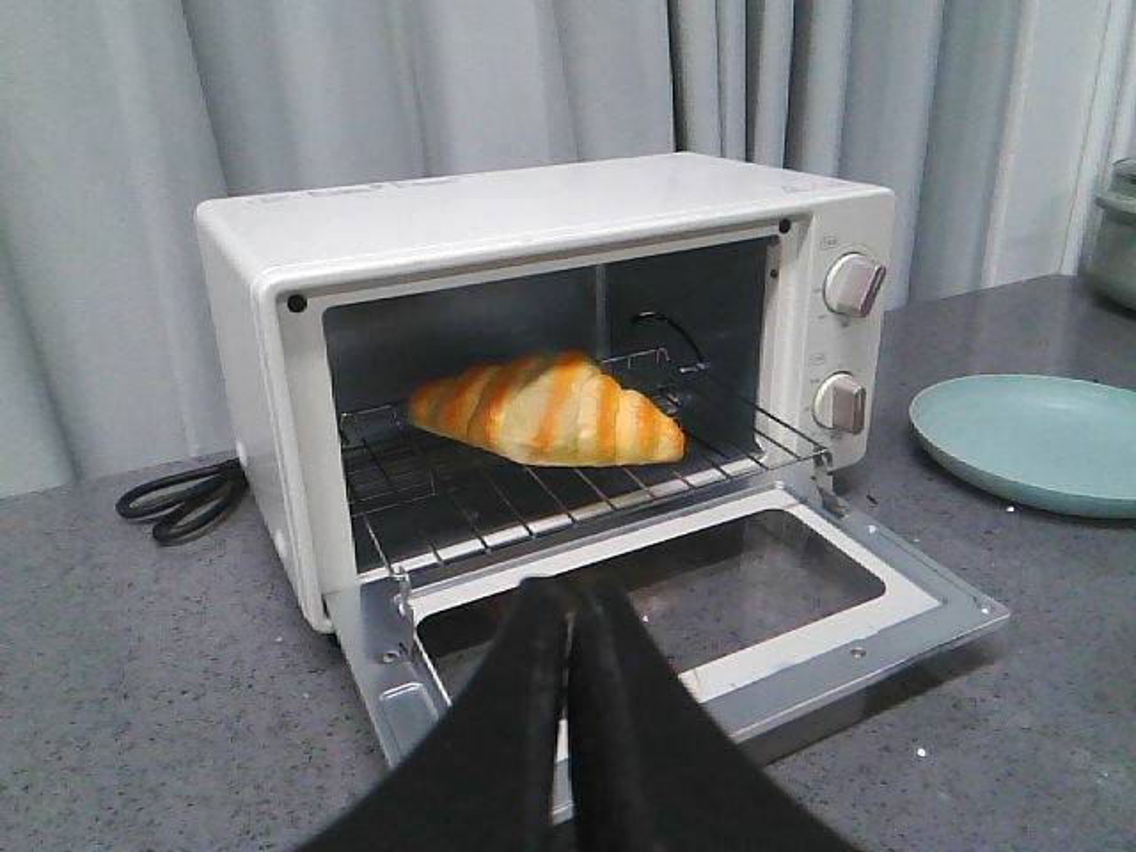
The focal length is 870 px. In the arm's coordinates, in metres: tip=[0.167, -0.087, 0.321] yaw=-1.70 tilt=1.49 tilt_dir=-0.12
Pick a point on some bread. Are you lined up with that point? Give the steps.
Bread: at (538, 409)
Going straight down, the gripper lands: below the picture
Offset right in the picture ≈ -0.015 m
Offset up in the picture ≈ 0.311 m
Picture right, in the arm's axes = (cos(yaw), sin(yaw)) = (cos(-1.70), sin(-1.70)) = (-0.129, -0.992)
Picture up, in the arm's axes = (-sin(yaw), cos(yaw)) = (0.992, -0.129)
Move = offset right × picture right + offset up × picture up = -0.015 × (-0.129, -0.992) + 0.311 × (0.992, -0.129) = (0.310, -0.025) m
New position = tip + move = (0.167, -0.087) + (0.310, -0.025) = (0.477, -0.112) m
Length of the move = √(0.310² + (-0.025)²) = 0.311 m
Lined up (within 0.02 m)? 0.311 ≥ 0.02, so no
